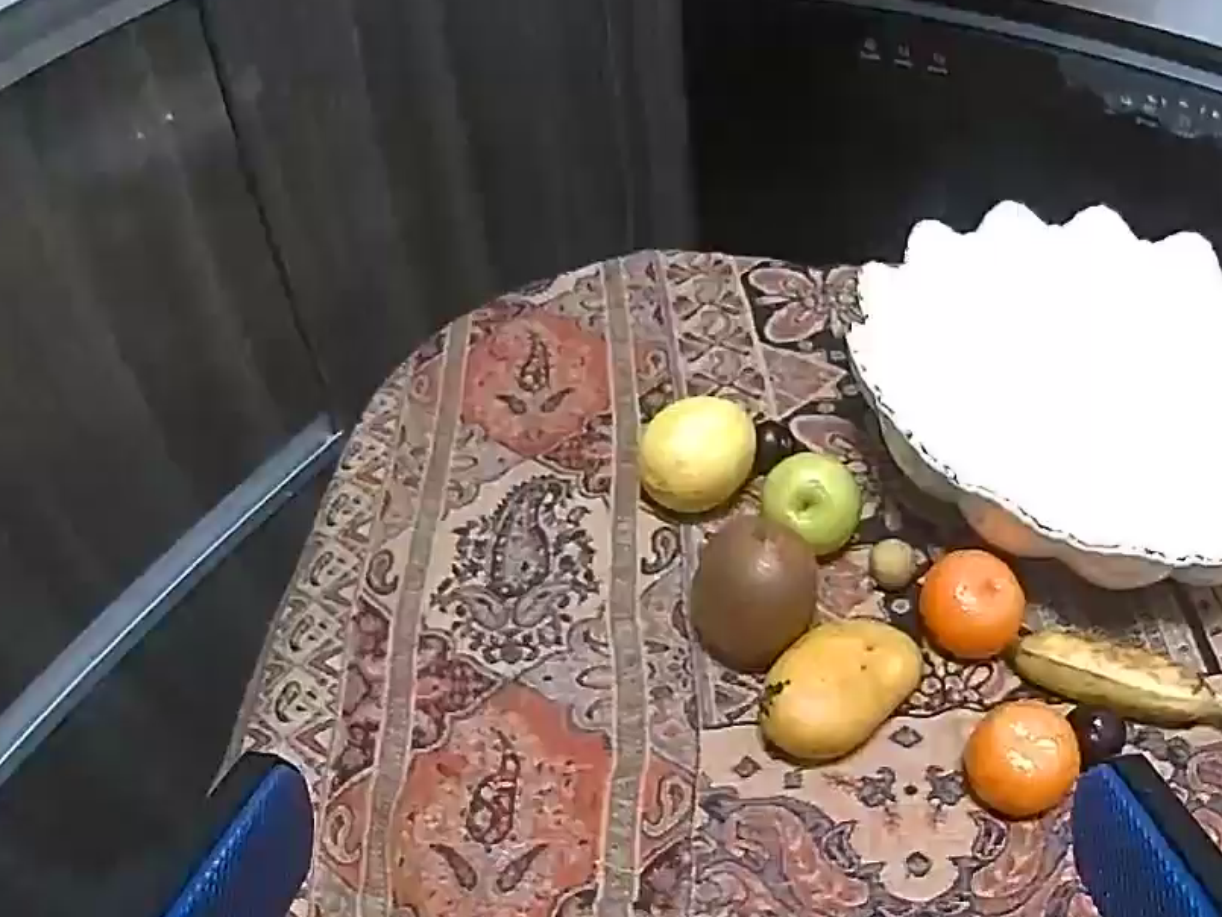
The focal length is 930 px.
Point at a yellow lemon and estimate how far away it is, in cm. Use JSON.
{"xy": [699, 454], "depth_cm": 44.0}
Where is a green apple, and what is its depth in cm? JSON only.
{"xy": [809, 503], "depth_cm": 42.4}
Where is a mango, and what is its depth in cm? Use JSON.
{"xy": [837, 688], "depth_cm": 35.6}
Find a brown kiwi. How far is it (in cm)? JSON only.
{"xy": [755, 592], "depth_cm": 37.0}
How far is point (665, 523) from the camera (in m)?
0.466
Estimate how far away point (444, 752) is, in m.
0.378
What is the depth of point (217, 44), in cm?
43.0
